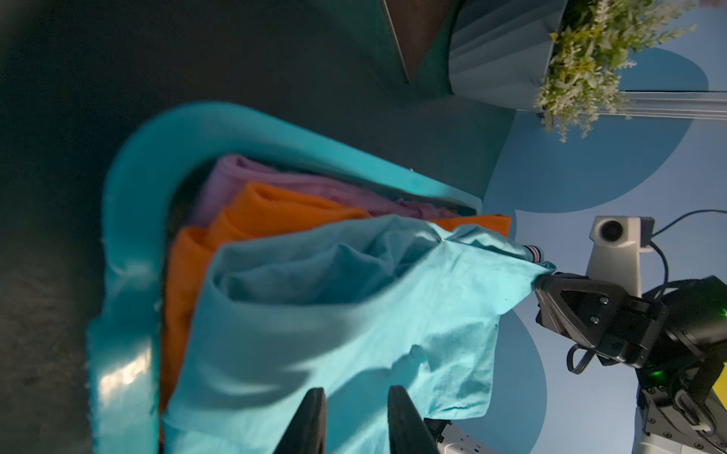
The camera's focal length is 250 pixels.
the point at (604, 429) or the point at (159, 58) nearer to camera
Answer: the point at (159, 58)
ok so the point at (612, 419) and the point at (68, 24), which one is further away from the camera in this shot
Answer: the point at (612, 419)
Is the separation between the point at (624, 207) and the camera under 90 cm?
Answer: yes
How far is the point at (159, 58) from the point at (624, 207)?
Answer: 84.9 cm
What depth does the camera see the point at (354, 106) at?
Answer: 24.8 cm
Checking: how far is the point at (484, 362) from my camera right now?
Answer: 29.2 cm
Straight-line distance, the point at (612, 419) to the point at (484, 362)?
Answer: 62.4 cm
